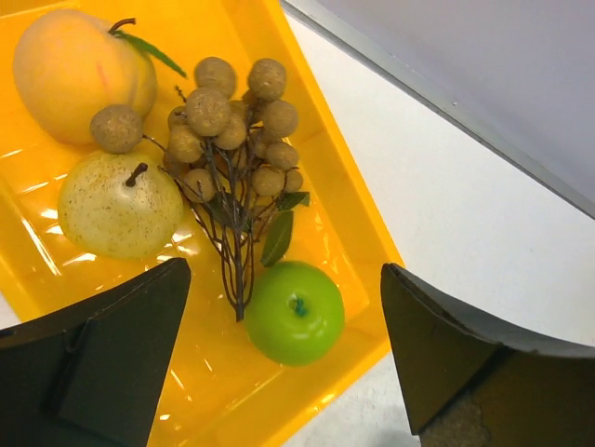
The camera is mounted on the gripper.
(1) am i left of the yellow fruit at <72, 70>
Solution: no
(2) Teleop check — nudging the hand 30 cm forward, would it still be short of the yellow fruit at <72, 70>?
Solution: no
